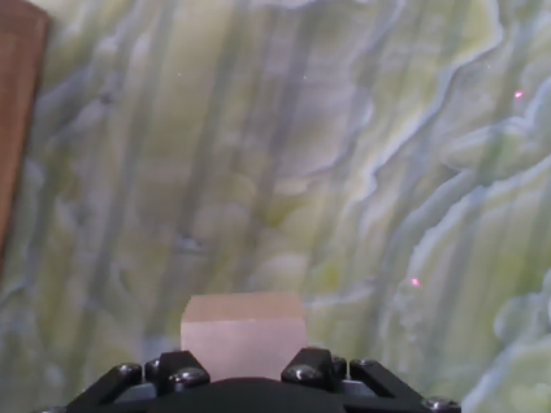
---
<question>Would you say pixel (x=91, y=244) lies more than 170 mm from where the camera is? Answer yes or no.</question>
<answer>yes</answer>
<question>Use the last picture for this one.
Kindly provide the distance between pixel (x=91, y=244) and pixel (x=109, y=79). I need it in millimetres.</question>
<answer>Straight line: 95 mm.</answer>
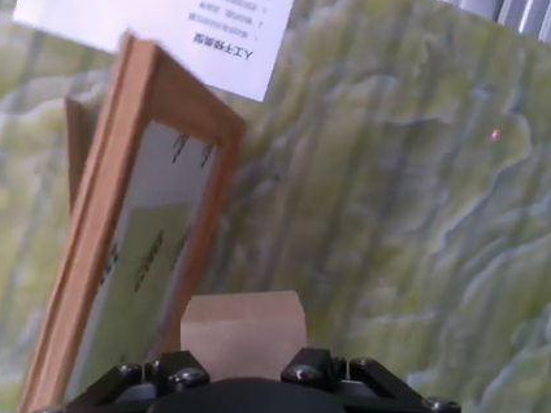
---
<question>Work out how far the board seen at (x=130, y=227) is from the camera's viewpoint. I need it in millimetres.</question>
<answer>The board seen at (x=130, y=227) sits about 292 mm away.</answer>
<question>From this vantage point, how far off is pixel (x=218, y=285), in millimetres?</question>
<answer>It's roughly 496 mm from the lens.</answer>
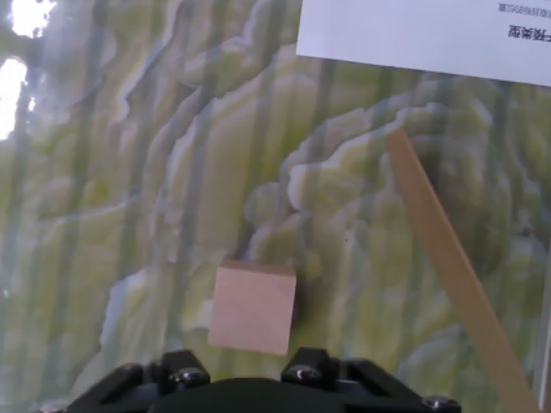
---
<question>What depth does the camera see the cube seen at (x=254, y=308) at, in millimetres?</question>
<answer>Somewhere near 358 mm.</answer>
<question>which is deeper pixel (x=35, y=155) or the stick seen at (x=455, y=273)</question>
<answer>I'd go with pixel (x=35, y=155).</answer>
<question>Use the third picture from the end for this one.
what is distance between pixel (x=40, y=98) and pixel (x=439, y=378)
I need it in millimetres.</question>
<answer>Just about 279 mm.</answer>
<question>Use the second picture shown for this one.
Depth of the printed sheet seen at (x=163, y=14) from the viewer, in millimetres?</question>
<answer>Somewhere near 470 mm.</answer>
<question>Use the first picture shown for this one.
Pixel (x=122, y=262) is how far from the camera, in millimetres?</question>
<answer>It's 336 mm away.</answer>
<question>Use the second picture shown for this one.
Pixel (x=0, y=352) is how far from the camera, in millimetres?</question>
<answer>It's roughly 478 mm from the lens.</answer>
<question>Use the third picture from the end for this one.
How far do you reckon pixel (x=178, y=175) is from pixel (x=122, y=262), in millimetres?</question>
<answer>60 mm or so.</answer>
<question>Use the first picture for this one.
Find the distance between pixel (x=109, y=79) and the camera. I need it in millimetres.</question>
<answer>Somewhere near 328 mm.</answer>
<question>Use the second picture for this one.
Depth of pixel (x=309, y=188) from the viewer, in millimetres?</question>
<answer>Roughly 499 mm.</answer>
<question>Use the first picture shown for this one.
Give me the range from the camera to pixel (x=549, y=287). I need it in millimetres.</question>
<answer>Maybe 345 mm.</answer>
